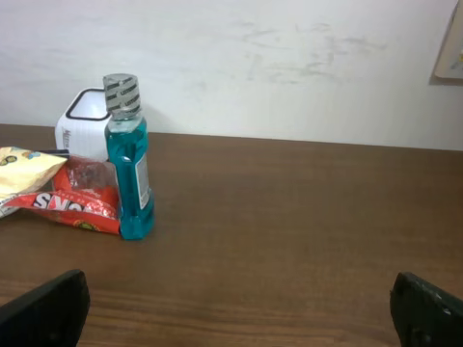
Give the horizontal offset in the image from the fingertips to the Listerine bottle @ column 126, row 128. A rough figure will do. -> left: 11 cm
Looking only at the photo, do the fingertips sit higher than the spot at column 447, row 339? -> yes
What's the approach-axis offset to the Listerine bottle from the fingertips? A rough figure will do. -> about 22 cm
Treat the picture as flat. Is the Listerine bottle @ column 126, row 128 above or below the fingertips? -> above
